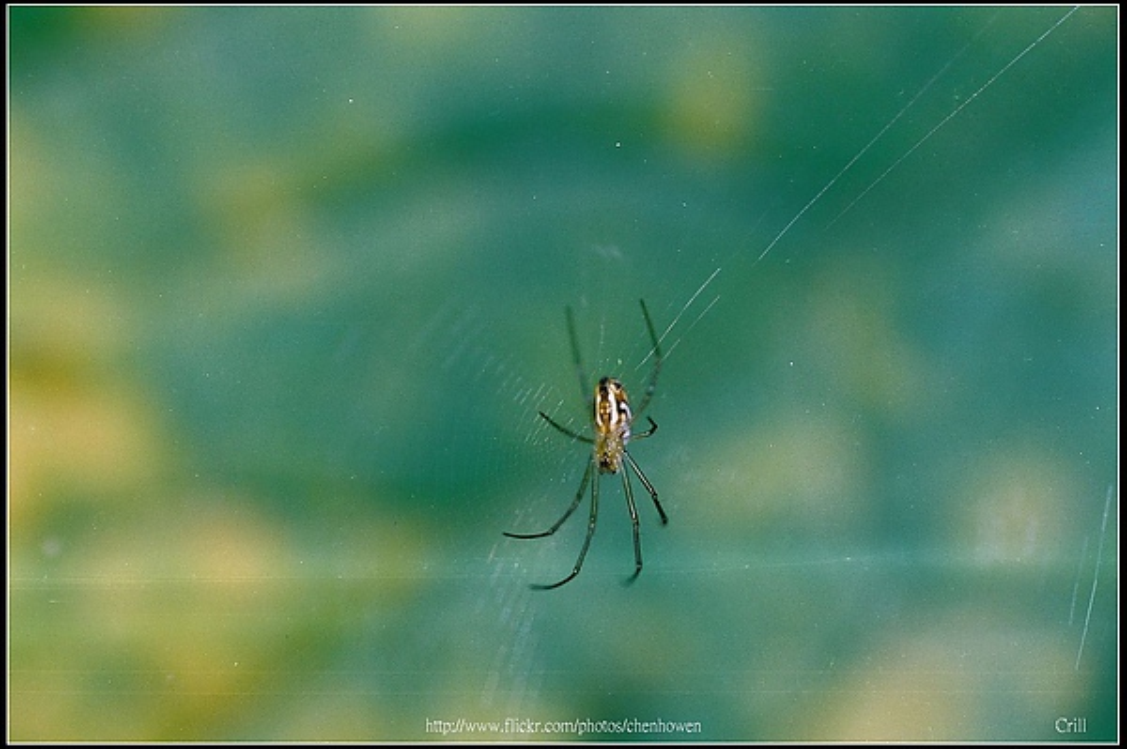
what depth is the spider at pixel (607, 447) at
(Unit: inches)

6.5 inches.

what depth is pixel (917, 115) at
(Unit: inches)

6.7 inches.

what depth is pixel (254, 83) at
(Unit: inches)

6.7 inches.

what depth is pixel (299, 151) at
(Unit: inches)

6.8 inches.

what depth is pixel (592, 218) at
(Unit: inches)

6.7 inches.

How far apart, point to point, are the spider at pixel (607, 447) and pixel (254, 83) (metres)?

0.046 metres.

